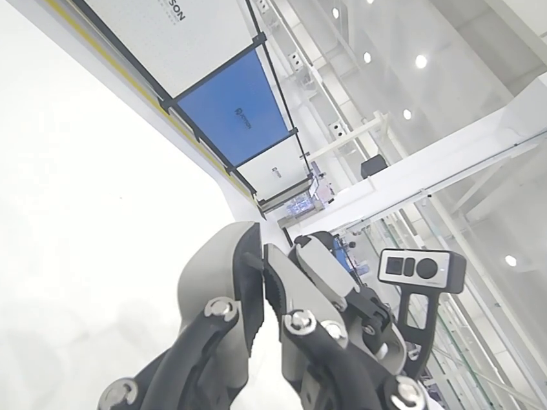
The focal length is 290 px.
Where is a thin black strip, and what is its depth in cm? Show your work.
Pixel: (256, 41)
Opposite edges: (177, 101), (265, 35)
Size in the image = sqrt((265 - 177)^2 + (101 - 35)^2) = 110 px
Actual size ≈ 71.4 cm
Depth = focal length * actual size / size in the image = 290 * 71.4 / 110 = 188.2 cm
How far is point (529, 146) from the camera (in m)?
2.625
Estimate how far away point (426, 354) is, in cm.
23.1
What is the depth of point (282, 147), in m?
2.814
